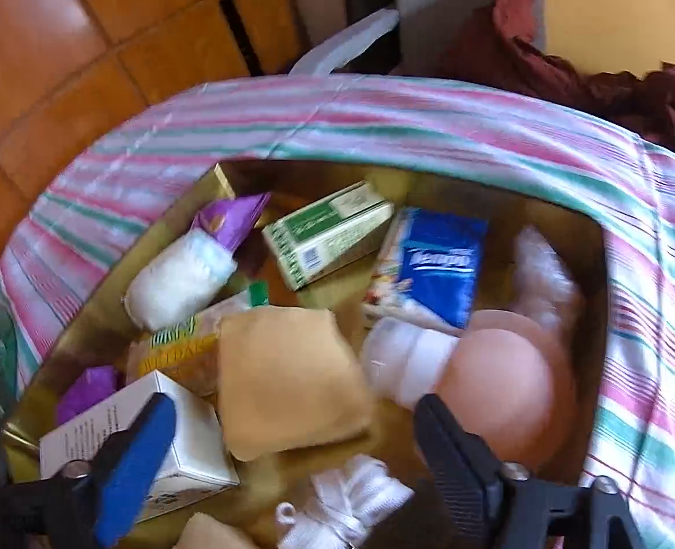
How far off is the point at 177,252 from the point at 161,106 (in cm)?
57.0

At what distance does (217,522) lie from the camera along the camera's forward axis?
0.353ft

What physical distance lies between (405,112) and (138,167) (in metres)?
0.361

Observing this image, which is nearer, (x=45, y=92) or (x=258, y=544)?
(x=258, y=544)

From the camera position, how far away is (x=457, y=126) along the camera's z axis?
0.290 metres

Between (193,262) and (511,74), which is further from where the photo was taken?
(511,74)

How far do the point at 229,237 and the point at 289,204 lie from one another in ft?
0.196

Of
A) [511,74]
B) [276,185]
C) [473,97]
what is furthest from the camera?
[511,74]

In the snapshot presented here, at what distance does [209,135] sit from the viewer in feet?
1.361

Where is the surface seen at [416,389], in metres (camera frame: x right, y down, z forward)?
(0.031, 0.044, 0.130)

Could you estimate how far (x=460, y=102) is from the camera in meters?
0.318

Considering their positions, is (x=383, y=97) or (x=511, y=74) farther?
(x=511, y=74)

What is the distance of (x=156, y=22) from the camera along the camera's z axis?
25.87 inches

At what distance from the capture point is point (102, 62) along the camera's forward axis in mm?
581

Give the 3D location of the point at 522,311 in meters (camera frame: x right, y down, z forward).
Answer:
(0.085, 0.015, 0.145)

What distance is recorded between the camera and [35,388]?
0.159m

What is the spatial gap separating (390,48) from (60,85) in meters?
0.811

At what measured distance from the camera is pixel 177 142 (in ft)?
1.435

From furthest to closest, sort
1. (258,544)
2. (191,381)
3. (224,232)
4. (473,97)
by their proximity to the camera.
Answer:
(473,97) > (224,232) > (191,381) > (258,544)

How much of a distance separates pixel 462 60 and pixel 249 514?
0.733m

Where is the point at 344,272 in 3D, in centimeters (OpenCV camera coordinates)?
(0.4, -0.1, 21.4)

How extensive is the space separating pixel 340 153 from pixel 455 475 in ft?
0.913

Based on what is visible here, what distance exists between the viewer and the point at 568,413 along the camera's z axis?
11.1cm
